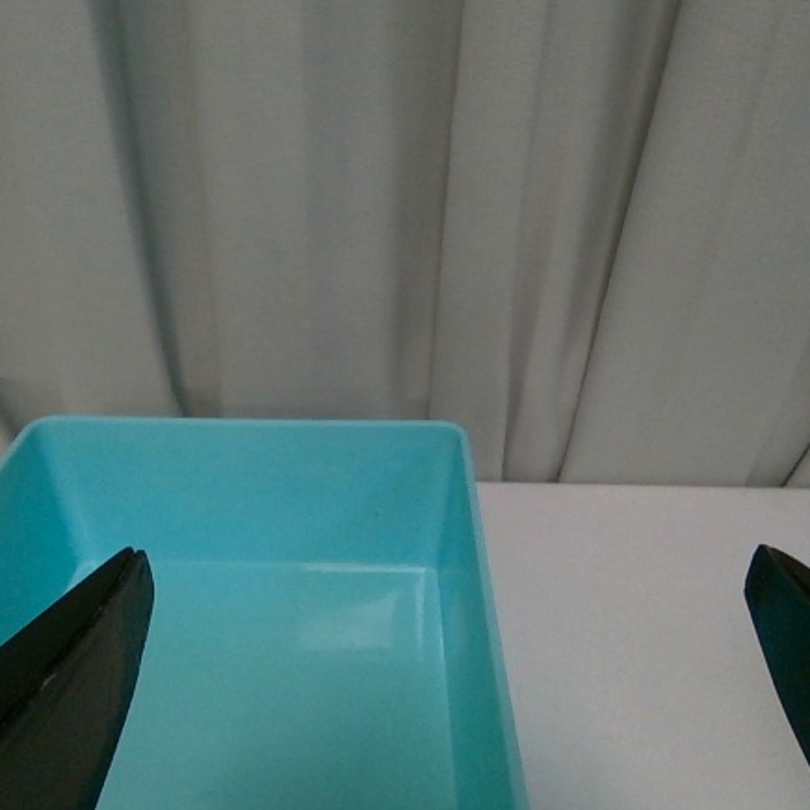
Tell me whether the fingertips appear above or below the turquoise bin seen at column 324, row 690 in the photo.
above

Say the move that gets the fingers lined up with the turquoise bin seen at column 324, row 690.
left by 3.3 centimetres / down by 24.9 centimetres

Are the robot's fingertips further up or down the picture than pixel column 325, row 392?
down

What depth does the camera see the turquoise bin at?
37.9 centimetres

